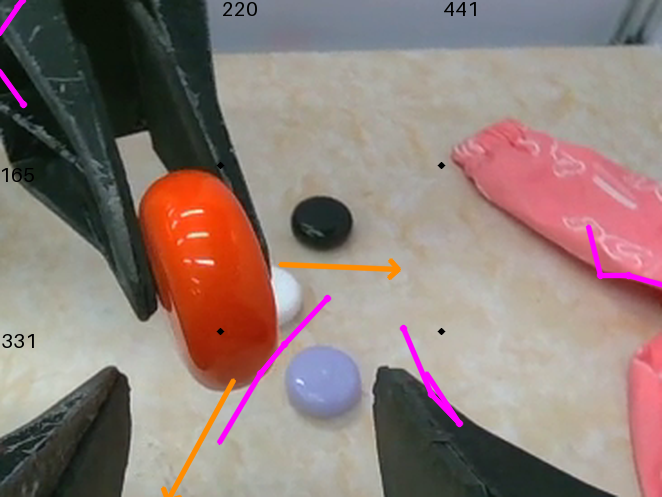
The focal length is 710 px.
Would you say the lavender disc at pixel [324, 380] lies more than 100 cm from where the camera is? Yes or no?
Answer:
No
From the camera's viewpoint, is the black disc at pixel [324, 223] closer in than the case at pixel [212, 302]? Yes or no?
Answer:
No
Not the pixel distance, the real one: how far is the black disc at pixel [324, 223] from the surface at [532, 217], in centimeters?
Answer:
About 16.9 cm
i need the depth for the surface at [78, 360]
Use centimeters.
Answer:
About 46.3 cm
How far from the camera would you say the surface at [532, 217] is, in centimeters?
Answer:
About 58.2 cm
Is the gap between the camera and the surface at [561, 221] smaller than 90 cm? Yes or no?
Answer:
Yes
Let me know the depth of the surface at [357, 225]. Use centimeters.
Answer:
About 58.3 cm
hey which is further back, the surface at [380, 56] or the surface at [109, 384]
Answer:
The surface at [380, 56]
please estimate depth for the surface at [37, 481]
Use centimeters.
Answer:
About 8.4 cm
